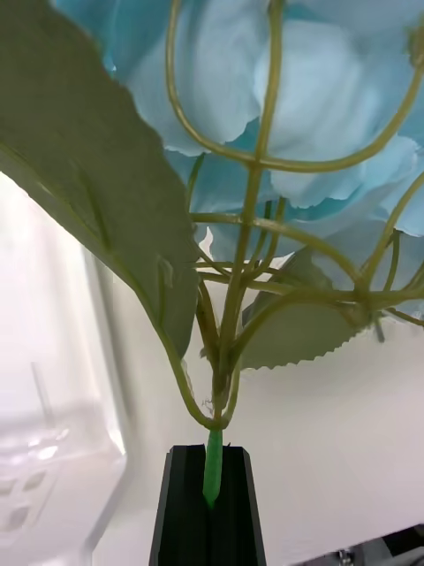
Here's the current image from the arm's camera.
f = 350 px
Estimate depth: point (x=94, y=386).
About 0.343 m.
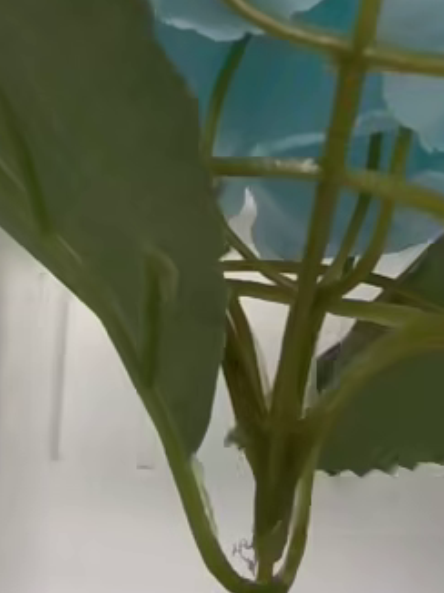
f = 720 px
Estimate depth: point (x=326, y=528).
About 0.256 m.
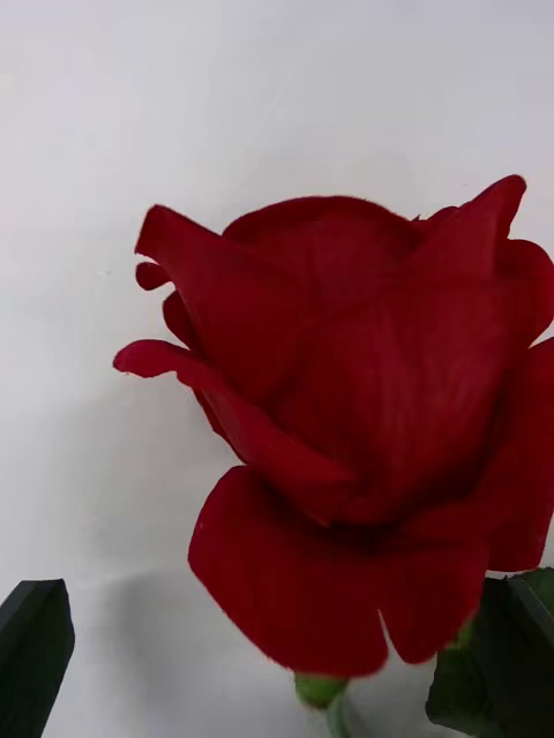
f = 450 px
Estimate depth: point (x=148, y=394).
About 0.131 m.
